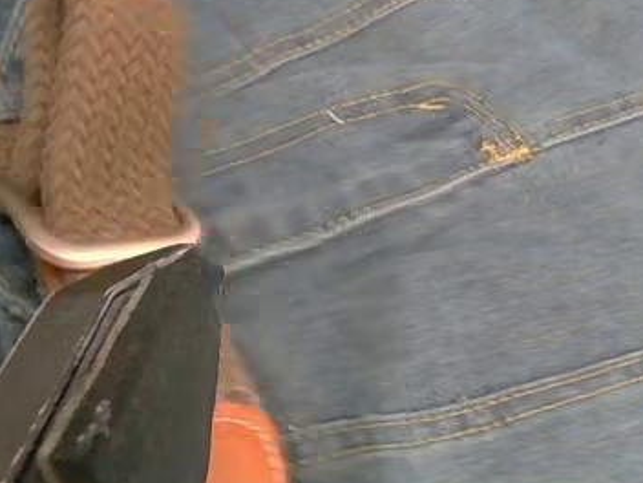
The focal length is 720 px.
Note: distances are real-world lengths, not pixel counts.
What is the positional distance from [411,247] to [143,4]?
0.353 ft

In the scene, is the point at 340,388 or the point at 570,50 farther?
the point at 570,50

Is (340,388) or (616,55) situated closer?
(340,388)

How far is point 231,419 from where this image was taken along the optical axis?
17.9cm

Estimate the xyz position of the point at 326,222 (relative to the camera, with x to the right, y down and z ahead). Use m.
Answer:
(0.002, -0.006, 0.231)

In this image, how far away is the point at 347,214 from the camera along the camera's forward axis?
0.23 meters

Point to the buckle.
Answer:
(115, 251)

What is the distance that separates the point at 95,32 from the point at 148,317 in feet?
0.39

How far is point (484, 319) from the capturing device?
225 millimetres

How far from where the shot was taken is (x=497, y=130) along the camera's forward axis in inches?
10.17

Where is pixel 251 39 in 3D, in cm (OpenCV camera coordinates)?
(-2.4, -7.2, 25.7)

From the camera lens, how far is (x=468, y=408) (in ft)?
0.69

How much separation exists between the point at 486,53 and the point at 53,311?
23.3cm

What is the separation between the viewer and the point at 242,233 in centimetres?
22.3

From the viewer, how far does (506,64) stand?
27.5 centimetres

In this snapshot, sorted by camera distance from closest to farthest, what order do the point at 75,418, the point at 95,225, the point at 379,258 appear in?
the point at 75,418 < the point at 95,225 < the point at 379,258

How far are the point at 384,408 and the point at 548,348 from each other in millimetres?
58

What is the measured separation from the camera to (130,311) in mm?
74
